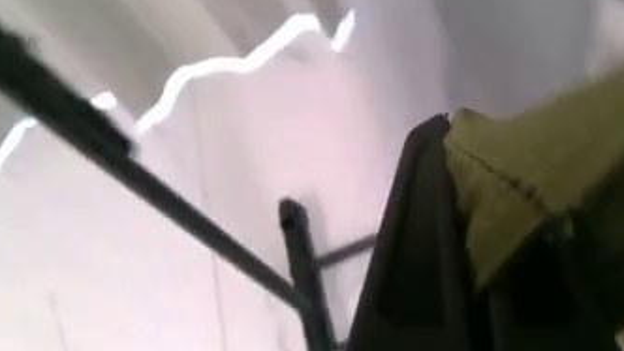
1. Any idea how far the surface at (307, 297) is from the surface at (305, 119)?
36 centimeters
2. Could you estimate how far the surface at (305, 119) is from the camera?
114 centimeters
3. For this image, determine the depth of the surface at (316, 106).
115 centimeters
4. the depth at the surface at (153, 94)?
130 centimeters
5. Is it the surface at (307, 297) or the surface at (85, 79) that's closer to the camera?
the surface at (307, 297)
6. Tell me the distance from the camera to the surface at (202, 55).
131 centimeters
